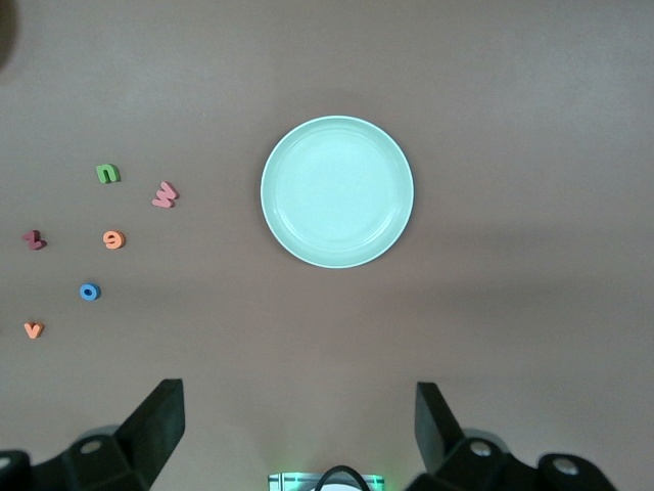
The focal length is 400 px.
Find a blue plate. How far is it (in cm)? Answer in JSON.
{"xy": [337, 183], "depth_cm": 53.1}
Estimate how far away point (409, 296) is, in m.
0.578
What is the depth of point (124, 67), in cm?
49.9
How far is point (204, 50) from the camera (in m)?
0.493
